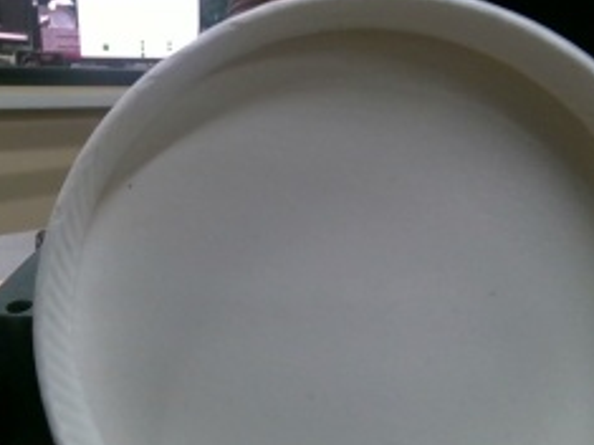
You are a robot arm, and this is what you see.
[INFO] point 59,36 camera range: 184.4 centimeters.
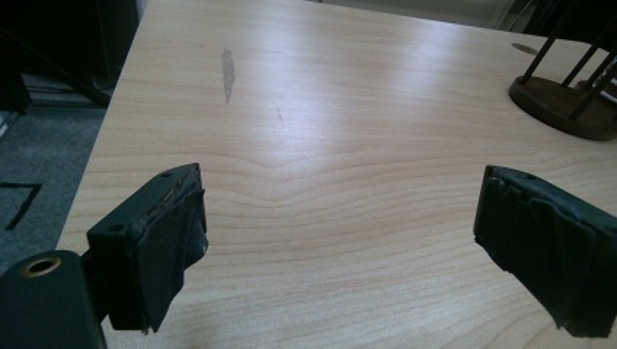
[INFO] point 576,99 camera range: 33.3 centimeters.
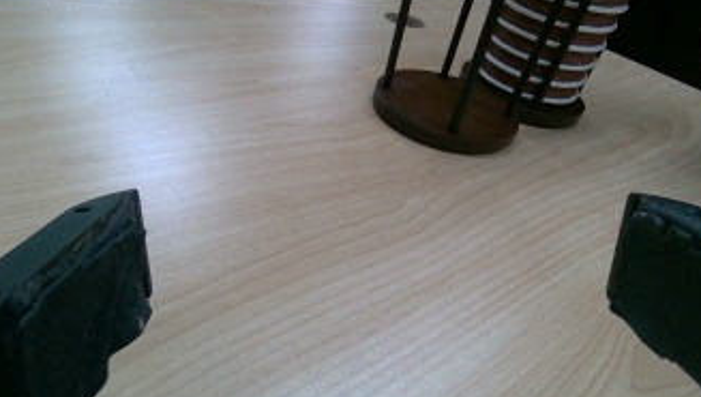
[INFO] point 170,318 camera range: 17.0 centimeters.
